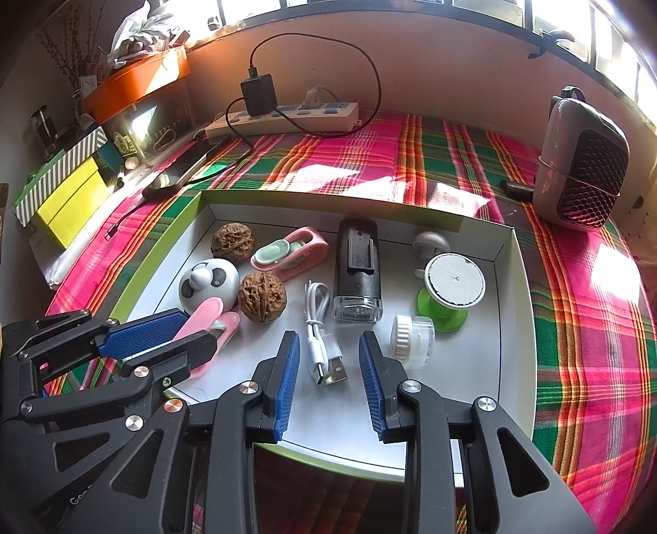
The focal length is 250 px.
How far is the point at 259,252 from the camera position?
0.151 metres

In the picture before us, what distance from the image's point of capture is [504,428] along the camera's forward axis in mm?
51

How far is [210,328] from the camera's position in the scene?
0.125m

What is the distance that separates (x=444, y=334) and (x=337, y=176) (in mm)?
171

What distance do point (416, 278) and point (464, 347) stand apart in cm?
5.4

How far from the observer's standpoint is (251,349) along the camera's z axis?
13.9 centimetres

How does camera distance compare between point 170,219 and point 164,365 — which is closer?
point 164,365

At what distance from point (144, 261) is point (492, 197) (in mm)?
305

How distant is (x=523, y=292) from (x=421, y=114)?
376 mm

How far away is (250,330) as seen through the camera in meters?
0.146

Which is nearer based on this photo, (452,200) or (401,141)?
(452,200)

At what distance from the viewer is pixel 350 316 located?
0.136 metres

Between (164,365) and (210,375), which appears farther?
(210,375)

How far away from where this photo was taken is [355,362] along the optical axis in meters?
0.129

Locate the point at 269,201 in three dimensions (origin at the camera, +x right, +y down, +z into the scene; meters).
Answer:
(-0.042, -0.054, 0.178)

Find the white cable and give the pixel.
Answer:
(318, 329)

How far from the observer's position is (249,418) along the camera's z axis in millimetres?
67

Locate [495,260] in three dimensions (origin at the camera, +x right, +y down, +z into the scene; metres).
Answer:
(0.120, -0.011, 0.152)
